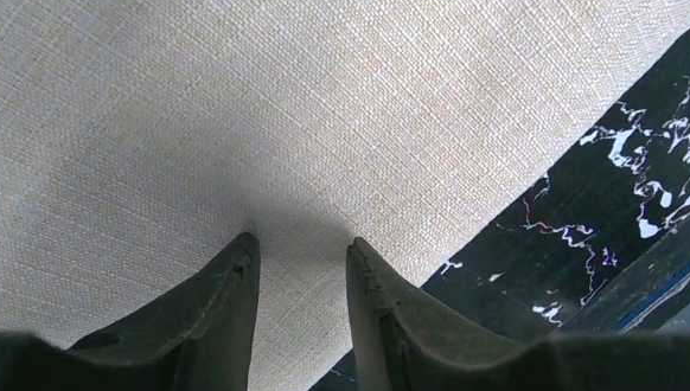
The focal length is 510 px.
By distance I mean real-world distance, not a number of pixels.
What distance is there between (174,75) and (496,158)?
4.17 inches

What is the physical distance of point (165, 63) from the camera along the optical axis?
0.103 m

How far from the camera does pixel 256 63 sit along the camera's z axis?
112mm

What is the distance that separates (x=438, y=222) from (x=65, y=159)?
116 millimetres

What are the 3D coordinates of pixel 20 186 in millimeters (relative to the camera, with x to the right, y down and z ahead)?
(-70, -2, 106)

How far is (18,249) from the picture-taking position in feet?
0.374

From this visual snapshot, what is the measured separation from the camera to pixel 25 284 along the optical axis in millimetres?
121

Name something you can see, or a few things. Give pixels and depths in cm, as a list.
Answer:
- plain tan woven cloth (171, 69): 10.5 cm

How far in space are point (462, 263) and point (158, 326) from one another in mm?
153

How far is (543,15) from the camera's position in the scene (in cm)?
14.0

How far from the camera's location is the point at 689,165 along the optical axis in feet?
0.805

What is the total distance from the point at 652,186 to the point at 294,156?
0.615ft

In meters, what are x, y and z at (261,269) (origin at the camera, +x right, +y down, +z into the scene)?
(-0.025, 0.022, 0.154)

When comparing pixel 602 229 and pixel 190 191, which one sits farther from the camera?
pixel 602 229

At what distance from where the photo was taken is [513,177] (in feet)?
0.587

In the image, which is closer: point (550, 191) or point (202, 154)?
point (202, 154)

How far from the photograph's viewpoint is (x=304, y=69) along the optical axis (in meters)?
0.119

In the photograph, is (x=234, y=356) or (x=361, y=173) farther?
(x=361, y=173)
